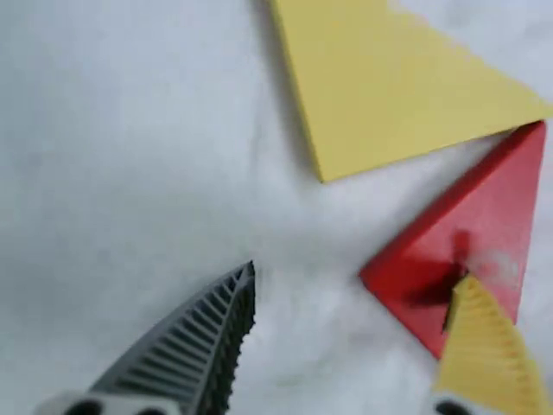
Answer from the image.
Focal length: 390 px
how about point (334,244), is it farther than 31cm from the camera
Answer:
no
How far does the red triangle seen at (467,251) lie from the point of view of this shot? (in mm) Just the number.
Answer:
119
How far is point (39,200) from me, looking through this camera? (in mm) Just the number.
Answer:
121
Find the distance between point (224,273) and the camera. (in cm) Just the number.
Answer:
12.7
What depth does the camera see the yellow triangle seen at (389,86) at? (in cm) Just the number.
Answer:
11.0
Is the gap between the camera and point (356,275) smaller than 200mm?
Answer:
yes
